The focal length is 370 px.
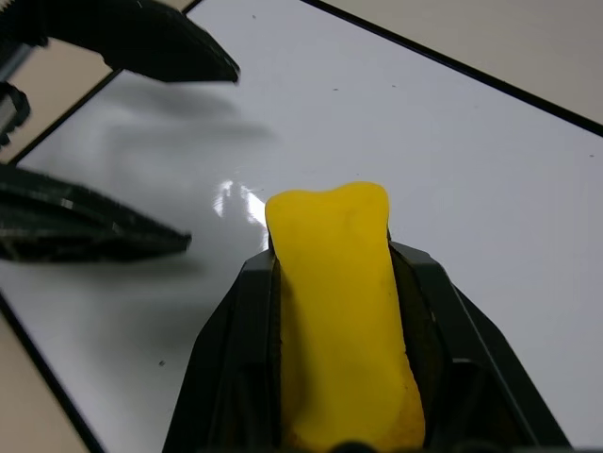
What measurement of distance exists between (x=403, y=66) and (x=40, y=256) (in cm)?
15.6

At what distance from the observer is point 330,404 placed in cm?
7.2

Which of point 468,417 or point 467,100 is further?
point 467,100

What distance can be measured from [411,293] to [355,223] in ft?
0.077

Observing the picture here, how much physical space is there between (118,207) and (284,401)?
0.205 ft

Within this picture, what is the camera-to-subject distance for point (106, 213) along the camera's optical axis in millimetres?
91

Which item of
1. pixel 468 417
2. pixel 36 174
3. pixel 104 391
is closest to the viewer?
pixel 468 417

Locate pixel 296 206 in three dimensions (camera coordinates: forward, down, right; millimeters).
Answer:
(99, -5, 0)

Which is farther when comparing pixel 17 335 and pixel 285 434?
pixel 17 335

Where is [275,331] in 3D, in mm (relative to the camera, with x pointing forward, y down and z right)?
(73, 21, -4)

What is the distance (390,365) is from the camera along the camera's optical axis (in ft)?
0.247

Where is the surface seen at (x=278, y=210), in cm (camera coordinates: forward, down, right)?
(9.9, -0.4, -0.5)

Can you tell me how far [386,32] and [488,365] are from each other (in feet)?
0.533

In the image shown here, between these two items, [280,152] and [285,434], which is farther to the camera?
[280,152]

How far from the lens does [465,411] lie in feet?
0.205

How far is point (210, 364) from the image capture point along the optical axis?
0.063 m

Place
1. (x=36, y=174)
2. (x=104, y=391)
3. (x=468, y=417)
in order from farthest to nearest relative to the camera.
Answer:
(x=104, y=391), (x=36, y=174), (x=468, y=417)

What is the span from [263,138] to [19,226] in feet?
0.320

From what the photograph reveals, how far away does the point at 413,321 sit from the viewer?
76 mm

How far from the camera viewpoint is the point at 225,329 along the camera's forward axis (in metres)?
0.070

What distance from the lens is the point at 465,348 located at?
0.205 ft

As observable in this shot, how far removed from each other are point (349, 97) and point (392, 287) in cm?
10.4

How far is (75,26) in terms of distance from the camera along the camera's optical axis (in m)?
0.131
